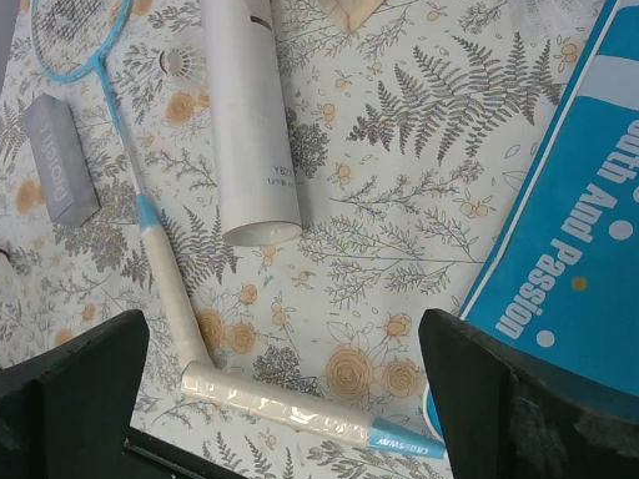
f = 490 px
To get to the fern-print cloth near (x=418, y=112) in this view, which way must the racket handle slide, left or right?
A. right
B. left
A

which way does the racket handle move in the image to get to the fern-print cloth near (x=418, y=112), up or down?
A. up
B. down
A

